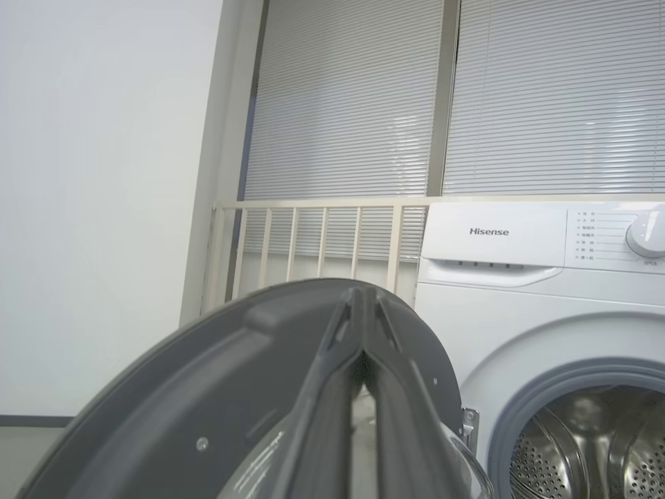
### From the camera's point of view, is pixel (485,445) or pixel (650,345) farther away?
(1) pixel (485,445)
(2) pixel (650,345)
(1) pixel (485,445)

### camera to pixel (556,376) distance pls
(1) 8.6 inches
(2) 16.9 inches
(2) 16.9 inches

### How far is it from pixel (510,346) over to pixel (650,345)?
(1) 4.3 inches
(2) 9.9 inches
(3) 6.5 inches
(3) 6.5 inches

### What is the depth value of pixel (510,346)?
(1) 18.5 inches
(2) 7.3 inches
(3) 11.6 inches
(1) 18.5 inches

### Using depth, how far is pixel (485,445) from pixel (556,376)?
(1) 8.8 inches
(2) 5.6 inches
(2) 5.6 inches

